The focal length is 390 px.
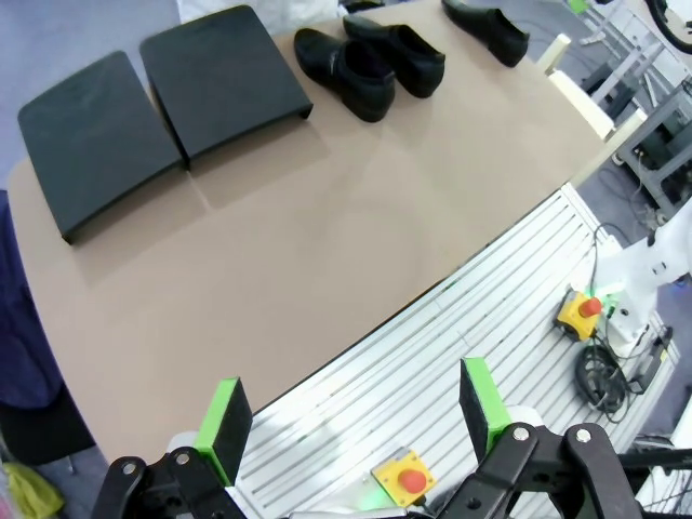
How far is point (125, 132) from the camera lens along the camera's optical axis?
491 millimetres

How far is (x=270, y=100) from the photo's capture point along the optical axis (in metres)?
0.570

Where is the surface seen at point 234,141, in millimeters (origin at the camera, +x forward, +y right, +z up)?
(552, -171, 187)

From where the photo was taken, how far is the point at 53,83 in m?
1.591

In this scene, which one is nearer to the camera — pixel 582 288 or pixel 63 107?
pixel 63 107

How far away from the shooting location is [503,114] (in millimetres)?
754

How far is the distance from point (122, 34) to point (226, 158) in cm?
203.4

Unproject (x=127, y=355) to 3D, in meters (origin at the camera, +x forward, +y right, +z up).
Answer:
(0.475, -0.306, -0.123)

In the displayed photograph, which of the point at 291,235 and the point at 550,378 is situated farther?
the point at 550,378

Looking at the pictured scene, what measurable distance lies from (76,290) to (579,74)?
3196mm

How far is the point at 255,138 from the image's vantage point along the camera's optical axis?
24.45 inches

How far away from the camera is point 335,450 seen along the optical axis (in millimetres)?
615

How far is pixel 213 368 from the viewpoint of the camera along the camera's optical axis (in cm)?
49.4

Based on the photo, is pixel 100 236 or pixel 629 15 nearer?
pixel 100 236

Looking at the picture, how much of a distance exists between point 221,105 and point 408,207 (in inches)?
13.30

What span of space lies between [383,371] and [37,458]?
101.9 cm

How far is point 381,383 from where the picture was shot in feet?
2.185

